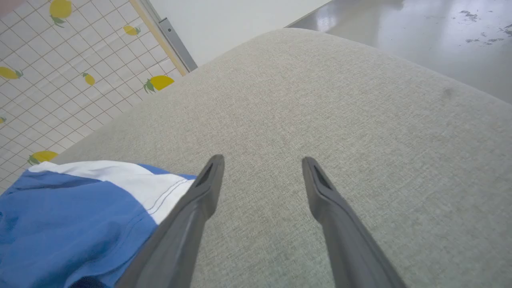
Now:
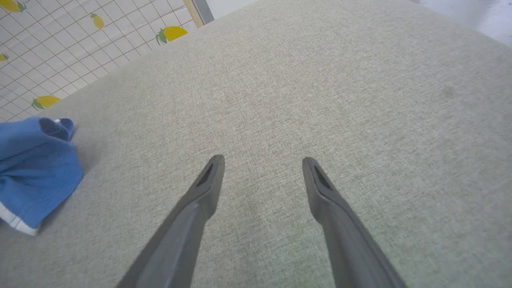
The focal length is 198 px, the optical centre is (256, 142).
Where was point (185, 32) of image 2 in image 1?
[172, 80]
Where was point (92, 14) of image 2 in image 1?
[83, 73]
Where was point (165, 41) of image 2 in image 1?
[152, 90]
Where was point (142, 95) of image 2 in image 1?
[129, 145]
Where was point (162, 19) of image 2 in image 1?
[148, 71]
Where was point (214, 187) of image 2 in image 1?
on the gripper
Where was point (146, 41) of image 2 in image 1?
[135, 91]
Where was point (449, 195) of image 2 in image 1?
[357, 197]
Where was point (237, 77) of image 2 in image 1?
[205, 122]
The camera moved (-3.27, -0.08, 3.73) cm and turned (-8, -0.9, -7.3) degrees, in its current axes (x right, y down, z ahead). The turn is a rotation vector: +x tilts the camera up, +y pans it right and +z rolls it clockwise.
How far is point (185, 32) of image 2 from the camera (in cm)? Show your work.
In image 1: (172, 80)
Lens distortion: small
Without the rotation = (172, 80) rotated by (8, 0.9, 7.3) degrees = (182, 38)
Parallax in y = 38 − 32 = 6 px, too small to triangulate
Estimated depth ≈ 73.2 cm
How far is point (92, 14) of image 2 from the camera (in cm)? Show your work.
In image 1: (83, 73)
Lens distortion: too large to triangulate
Estimated depth ≈ 61.4 cm
